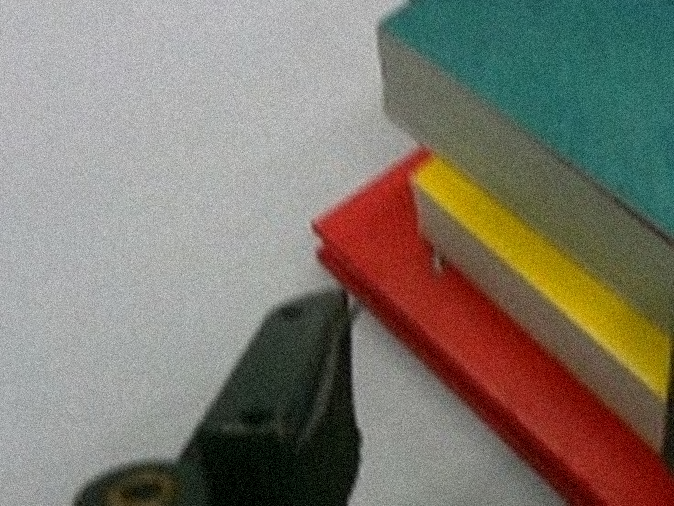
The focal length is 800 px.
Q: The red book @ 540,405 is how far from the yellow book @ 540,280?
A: 2.2 cm
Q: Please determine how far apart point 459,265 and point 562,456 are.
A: 3.8 cm
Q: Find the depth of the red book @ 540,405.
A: 12.5 cm
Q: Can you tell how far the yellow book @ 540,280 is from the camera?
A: 11.7 cm
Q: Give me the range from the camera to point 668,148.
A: 10.3 cm
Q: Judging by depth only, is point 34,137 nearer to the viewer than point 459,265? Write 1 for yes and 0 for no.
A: 0
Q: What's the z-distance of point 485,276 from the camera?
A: 13.3 cm
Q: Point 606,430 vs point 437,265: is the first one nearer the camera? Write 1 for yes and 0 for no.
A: 1
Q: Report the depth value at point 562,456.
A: 11.9 cm
